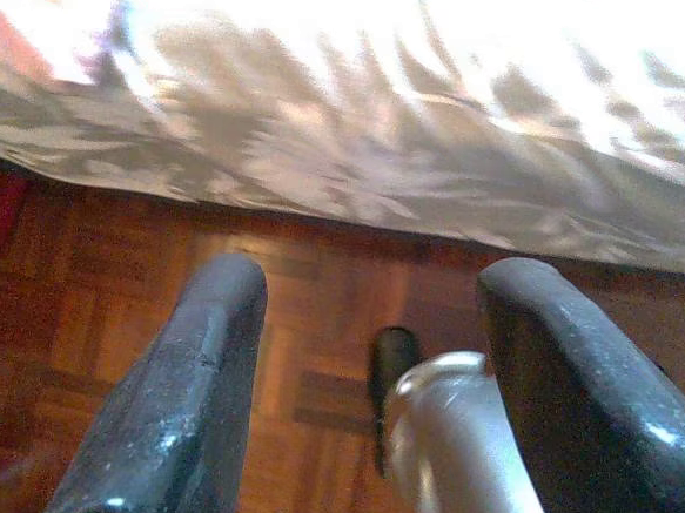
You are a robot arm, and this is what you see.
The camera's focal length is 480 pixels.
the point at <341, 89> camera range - 28 cm
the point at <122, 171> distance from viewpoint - 47 cm
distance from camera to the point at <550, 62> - 26 cm
